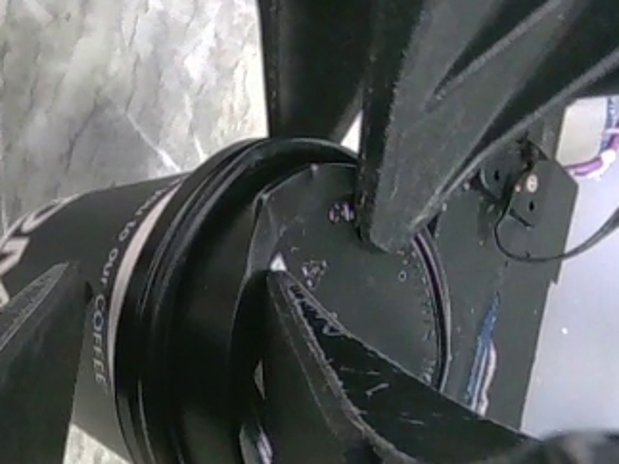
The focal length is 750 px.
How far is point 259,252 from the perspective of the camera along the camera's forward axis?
0.140 m

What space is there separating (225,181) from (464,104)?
0.169ft

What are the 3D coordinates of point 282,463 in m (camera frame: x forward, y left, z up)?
(0.115, 0.004, -0.035)

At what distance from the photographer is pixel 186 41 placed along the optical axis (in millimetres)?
272

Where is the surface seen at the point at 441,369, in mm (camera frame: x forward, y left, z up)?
(181, -30, -32)

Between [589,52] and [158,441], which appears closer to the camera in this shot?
[158,441]

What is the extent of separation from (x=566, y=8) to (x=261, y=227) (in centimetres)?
7.8

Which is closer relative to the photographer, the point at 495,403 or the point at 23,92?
the point at 23,92

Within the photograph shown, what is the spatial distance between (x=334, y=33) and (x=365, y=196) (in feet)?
0.142

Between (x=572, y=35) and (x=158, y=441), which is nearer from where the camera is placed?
(x=158, y=441)

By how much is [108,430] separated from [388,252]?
0.232 feet

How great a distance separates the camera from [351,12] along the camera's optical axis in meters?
0.176

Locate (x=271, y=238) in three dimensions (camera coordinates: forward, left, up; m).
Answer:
(0.143, 0.007, -0.001)

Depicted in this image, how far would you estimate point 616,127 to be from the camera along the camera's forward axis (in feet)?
1.725

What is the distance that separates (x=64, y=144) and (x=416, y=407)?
0.604ft

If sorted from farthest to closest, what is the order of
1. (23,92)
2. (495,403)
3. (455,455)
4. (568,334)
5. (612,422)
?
(612,422)
(568,334)
(495,403)
(23,92)
(455,455)

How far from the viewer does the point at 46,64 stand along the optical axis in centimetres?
23.1

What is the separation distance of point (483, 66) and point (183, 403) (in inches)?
3.44

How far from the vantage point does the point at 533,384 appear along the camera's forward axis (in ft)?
1.509

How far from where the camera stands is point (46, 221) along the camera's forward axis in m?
0.195

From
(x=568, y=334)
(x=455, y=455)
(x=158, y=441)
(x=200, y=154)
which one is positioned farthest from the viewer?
(x=568, y=334)

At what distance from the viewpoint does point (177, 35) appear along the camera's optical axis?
26.8 cm

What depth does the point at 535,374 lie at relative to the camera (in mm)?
461
